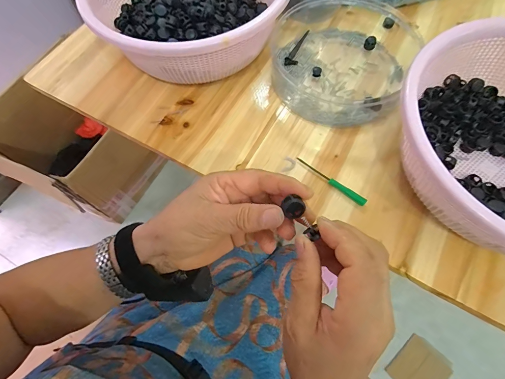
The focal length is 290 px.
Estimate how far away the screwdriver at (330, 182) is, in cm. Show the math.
Edges: (296, 158), (365, 203)
Real span parallel to the image plane: about 10.2 cm
Span in the image = sqrt((365 - 296)^2 + (203 - 158)^2) = 82 px
Depth = focal length * real span / span in the image = 290 * 10.2 / 82 = 36.1 cm
